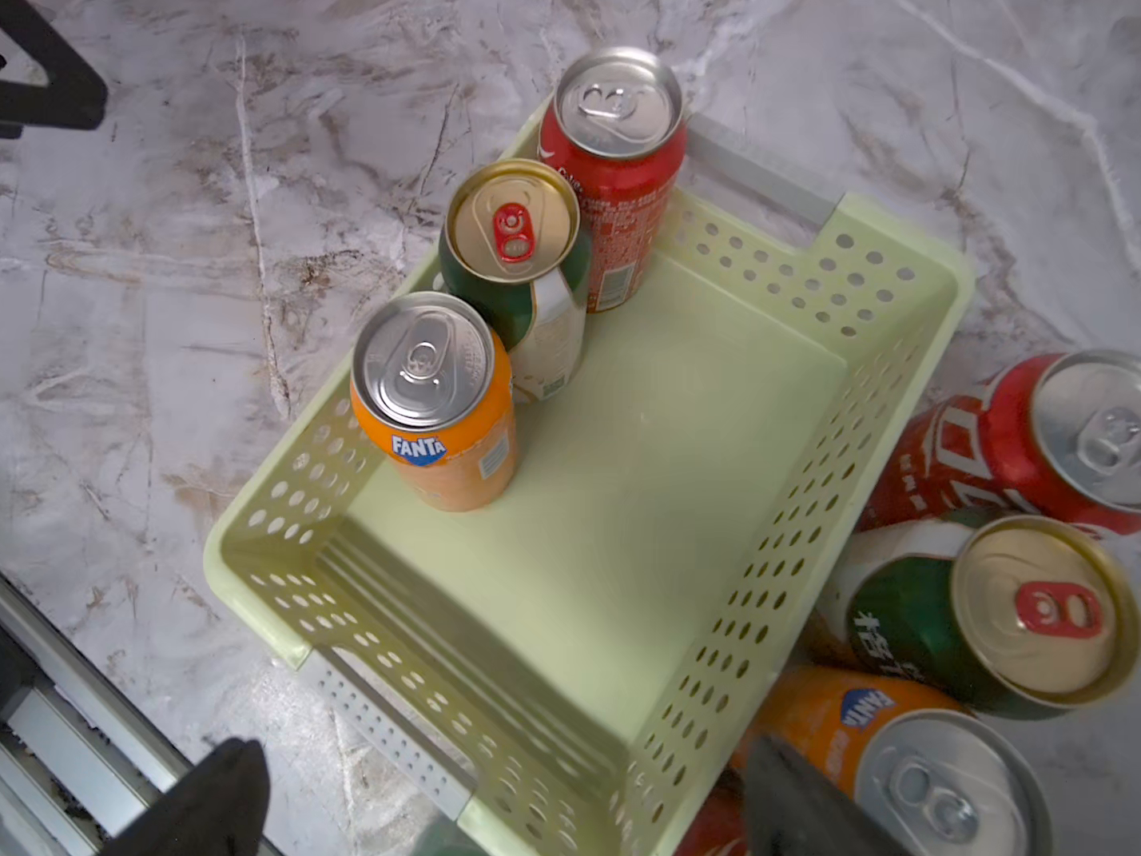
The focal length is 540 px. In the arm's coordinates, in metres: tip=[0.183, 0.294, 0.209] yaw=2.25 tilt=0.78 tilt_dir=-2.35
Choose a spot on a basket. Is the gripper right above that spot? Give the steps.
Basket: at (550, 642)
Spot straight below the gripper: (546, 685)
Offset right in the picture ≈ 0.002 m
Offset up in the picture ≈ 0.020 m
Picture right, in the arm's axes = (cos(yaw), sin(yaw)) = (cos(2.25), sin(2.25)) = (-0.628, 0.778)
Picture up, in the arm's axes = (-sin(yaw), cos(yaw)) = (-0.778, -0.628)
Move = offset right · picture right + offset up · picture up = 0.002 · (-0.628, 0.778) + 0.020 · (-0.778, -0.628) = (-0.017, -0.011) m
New position = tip + move = (0.183, 0.294) + (-0.017, -0.011) = (0.166, 0.283) m
Length of the move = √((-0.017)² + (-0.011)²) = 0.02025 m
Lined up (within 0.02 m)? 0.02025 ≥ 0.02, so no
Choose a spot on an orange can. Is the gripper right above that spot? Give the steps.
Orange can: at (428, 358)
Spot straight below the gripper: (546, 685)
Offset right in the picture ≈ -0.040 m
Offset up in the picture ≈ 0.114 m
Picture right, in the arm's axes = (cos(yaw), sin(yaw)) = (cos(2.25), sin(2.25)) = (-0.628, 0.778)
Picture up, in the arm's axes = (-sin(yaw), cos(yaw)) = (-0.778, -0.628)
Move = offset right · picture right + offset up · picture up = -0.040 · (-0.628, 0.778) + 0.114 · (-0.778, -0.628) = (-0.064, -0.103) m
New position = tip + move = (0.183, 0.294) + (-0.064, -0.103) = (0.119, 0.191) m
Length of the move = √((-0.064)² + (-0.103)²) = 0.121 m
Lined up (within 0.02 m)? 0.121 ≥ 0.02, so no
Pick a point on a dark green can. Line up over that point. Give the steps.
Dark green can: at (998, 611)
Spot straight below the gripper: (546, 685)
Offset right in the picture ≈ 0.146 m
Offset up in the picture ≈ 0.030 m
Picture right, in the arm's axes = (cos(yaw), sin(yaw)) = (cos(2.25), sin(2.25)) = (-0.628, 0.778)
Picture up, in the arm's axes = (-sin(yaw), cos(yaw)) = (-0.778, -0.628)
Move = offset right · picture right + offset up · picture up = 0.146 · (-0.628, 0.778) + 0.030 · (-0.778, -0.628) = (-0.115, 0.095) m
New position = tip + move = (0.183, 0.294) + (-0.115, 0.095) = (0.068, 0.389) m
Length of the move = √((-0.115)² + 0.095²) = 0.149 m
Lined up before moving (within 0.02 m)? 0.149 ≥ 0.02, so no
